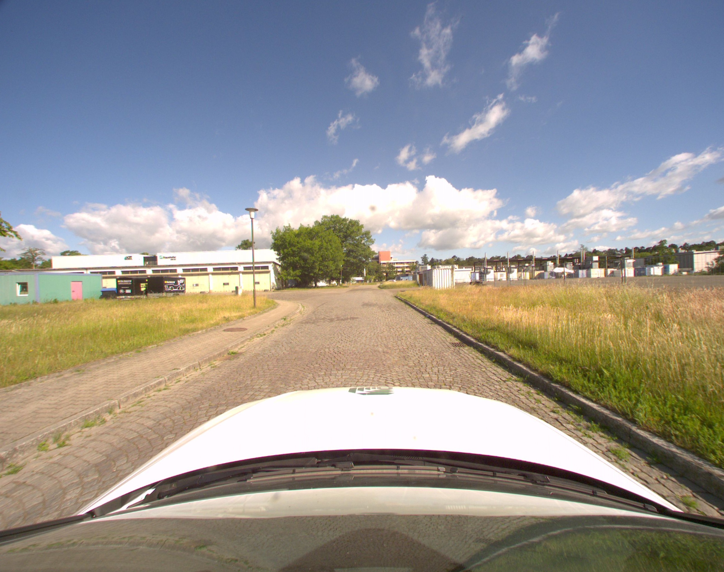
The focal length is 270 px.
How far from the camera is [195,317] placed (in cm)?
947

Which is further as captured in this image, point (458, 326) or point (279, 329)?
point (279, 329)

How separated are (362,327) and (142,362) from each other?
5507mm

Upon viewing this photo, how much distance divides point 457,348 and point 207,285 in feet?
186

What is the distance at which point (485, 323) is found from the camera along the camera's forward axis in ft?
24.5

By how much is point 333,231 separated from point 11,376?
198 ft

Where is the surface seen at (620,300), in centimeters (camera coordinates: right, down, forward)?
(739, 46, 791)

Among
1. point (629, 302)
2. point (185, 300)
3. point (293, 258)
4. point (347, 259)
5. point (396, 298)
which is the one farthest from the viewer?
point (347, 259)

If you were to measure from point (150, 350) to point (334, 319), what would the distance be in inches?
232

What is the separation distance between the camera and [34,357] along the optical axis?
4.83 meters

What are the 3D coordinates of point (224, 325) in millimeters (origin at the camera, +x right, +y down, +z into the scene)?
(-5151, 1457, 9756)

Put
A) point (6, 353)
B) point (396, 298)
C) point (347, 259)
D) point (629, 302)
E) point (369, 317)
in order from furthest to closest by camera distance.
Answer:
point (347, 259), point (396, 298), point (369, 317), point (629, 302), point (6, 353)

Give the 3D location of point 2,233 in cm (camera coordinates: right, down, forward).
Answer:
(-1527, -210, 1136)

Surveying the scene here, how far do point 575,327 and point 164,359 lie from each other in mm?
8576

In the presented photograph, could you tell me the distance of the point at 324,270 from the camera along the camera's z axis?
5215cm

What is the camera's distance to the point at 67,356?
199 inches

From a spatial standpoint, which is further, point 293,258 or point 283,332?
point 293,258

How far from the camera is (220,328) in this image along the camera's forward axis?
9121mm

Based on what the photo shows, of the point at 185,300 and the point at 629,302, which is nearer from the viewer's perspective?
the point at 629,302

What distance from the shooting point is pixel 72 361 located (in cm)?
494

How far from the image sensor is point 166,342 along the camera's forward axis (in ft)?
22.9

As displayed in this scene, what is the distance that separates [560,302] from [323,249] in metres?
46.1

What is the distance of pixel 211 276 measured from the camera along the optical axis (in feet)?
172
